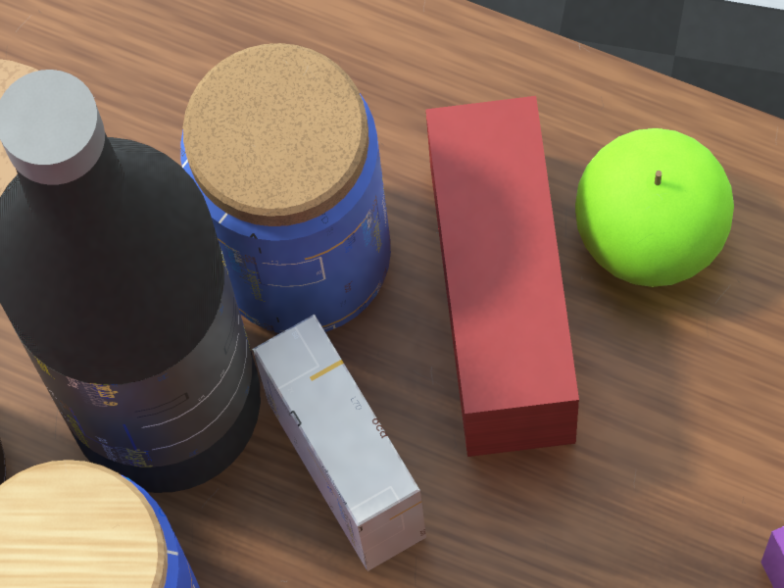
<question>Is the block near (503, 276) nearer the camera than the bottle near (121, 292), or is it the reverse?
Options: the bottle | the block</question>
<answer>the bottle</answer>
<question>At what distance from the camera does the box near (341, 442) appear?
Options: 99 in | 152 in | 42 in | 64 in</question>
<answer>42 in</answer>
<question>From the camera, how far is the jar near (290, 184)?
Options: 40 in | 185 in | 111 in | 67 in</question>
<answer>40 in</answer>
